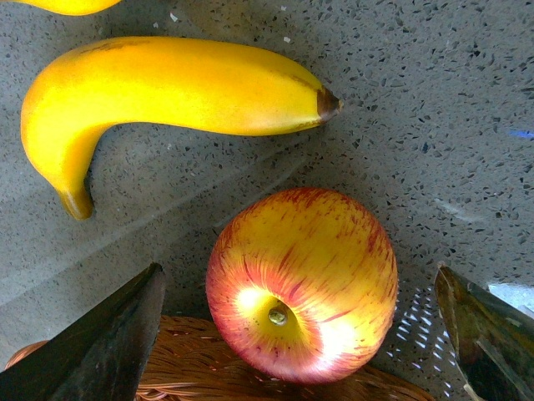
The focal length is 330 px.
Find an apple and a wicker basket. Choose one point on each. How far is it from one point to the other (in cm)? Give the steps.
Apple: at (301, 277), depth ≈ 10.2 cm
Wicker basket: at (192, 367), depth ≈ 14.3 cm
Gap in the image plane ≈ 6.4 cm
Depth gap = 14.3 − 10.2 = 4.1 cm
Distance = √(gap in the image plane² + depth gap²) = √(6.4² + 4.1²) = 7.6 cm
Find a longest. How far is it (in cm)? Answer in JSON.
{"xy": [206, 85], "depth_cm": 12.5}
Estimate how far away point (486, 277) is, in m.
0.143
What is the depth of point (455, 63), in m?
0.122
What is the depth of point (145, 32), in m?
0.169
